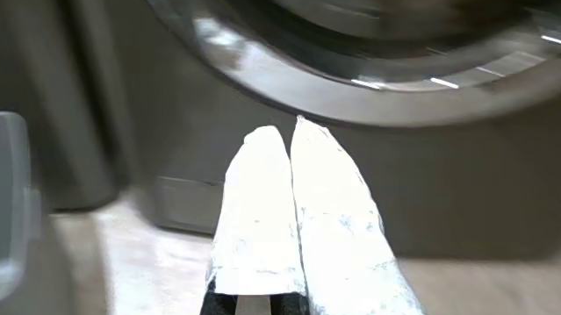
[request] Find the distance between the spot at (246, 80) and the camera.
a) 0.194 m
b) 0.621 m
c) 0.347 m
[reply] b
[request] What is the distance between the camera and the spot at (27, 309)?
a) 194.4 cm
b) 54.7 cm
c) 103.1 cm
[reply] b
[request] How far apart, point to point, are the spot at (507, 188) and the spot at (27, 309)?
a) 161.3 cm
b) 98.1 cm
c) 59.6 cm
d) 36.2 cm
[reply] c
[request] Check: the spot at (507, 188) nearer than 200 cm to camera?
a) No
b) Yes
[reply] b
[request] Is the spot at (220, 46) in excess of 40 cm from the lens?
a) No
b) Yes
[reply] b
